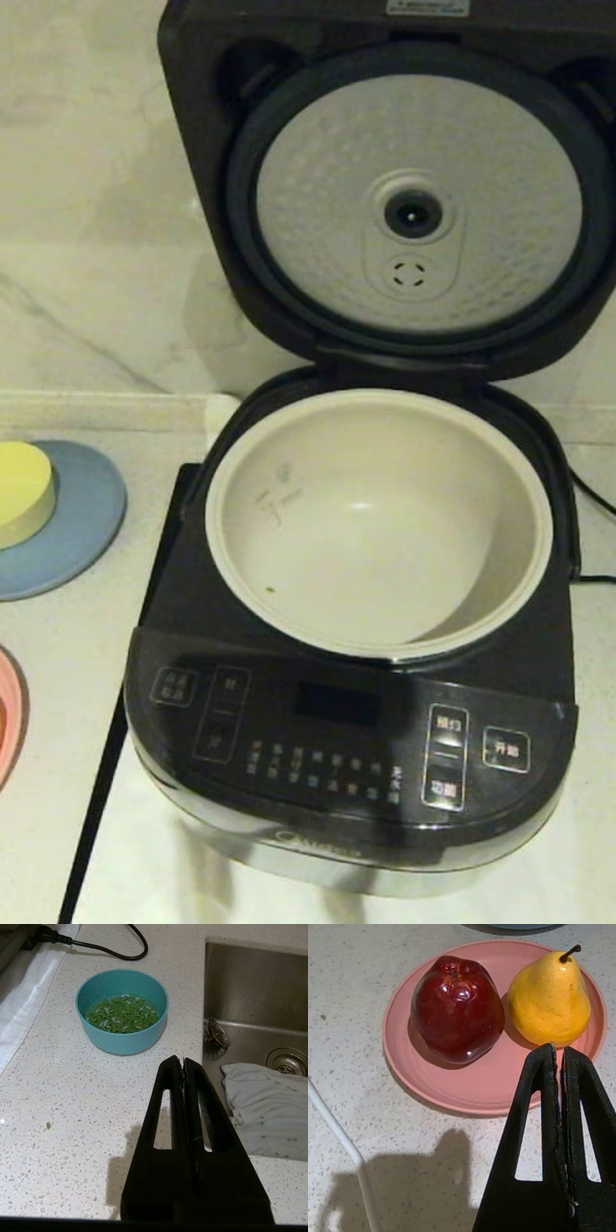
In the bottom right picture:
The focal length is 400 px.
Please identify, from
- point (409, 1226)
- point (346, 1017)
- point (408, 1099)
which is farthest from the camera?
point (346, 1017)

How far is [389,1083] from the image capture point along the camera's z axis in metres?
0.345

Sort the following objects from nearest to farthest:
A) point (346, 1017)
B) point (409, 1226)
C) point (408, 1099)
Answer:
point (409, 1226), point (408, 1099), point (346, 1017)

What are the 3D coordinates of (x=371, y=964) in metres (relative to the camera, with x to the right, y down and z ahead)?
(-0.091, -0.117, 0.428)

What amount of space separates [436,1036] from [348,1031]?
4.67 inches

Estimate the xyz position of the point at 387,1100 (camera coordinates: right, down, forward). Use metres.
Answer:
(-0.059, 0.018, 0.337)

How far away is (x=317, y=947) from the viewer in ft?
1.477

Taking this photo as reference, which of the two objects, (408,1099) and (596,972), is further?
(596,972)

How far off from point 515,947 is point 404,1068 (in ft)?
0.563

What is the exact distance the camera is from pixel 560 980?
0.285 m

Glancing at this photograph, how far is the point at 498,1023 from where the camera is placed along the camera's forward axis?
1.021 ft

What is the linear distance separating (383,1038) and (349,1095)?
54 millimetres

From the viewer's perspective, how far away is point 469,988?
28.5 centimetres

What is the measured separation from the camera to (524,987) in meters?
0.310

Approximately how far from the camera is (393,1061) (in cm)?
33.0

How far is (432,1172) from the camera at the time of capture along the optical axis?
29.9 cm

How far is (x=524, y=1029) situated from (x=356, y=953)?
0.218m

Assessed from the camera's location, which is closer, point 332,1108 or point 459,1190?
point 459,1190

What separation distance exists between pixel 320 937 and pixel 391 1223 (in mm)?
325

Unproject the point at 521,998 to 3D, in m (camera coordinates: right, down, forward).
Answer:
(0.047, -0.062, 0.313)

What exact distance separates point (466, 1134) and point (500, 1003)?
0.342 feet

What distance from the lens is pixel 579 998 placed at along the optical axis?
29.9 centimetres
